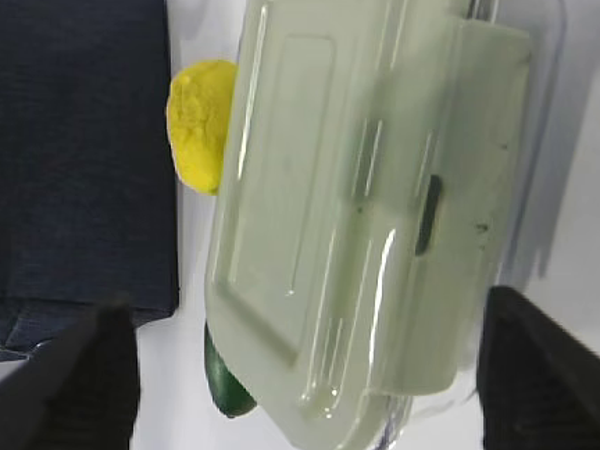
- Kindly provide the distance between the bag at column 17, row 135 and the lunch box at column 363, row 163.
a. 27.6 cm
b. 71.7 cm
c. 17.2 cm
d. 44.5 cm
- a. 27.6 cm
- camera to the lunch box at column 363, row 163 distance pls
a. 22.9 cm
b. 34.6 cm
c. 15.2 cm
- c. 15.2 cm
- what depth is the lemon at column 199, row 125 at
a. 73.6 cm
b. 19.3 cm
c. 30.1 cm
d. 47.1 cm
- c. 30.1 cm
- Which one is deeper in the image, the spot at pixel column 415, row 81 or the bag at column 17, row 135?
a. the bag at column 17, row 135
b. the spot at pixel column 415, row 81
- a. the bag at column 17, row 135
